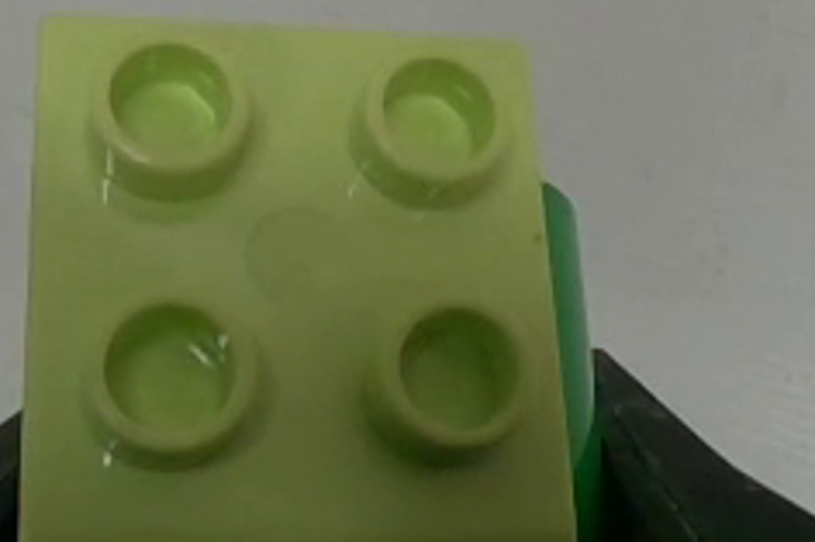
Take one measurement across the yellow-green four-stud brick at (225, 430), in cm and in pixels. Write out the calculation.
Actual size ≈ 4.1 cm
Endpoints: (21, 423), (577, 444)
Size in the image = √((577 - 21)² + (444 - 423)²) = 556 px
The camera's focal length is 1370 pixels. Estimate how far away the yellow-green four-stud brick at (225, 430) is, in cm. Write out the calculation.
Depth = focal length × actual size / size in the image = 1370 × 4.1 / 556 = 10.1 cm
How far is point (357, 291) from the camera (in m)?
0.104
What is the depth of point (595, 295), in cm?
33.8
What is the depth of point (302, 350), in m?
0.102
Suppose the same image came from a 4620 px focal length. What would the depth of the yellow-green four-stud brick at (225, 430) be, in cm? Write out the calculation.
Depth = focal length × actual size / size in the image = 4620 × 4.1 / 556 = 34.1 cm
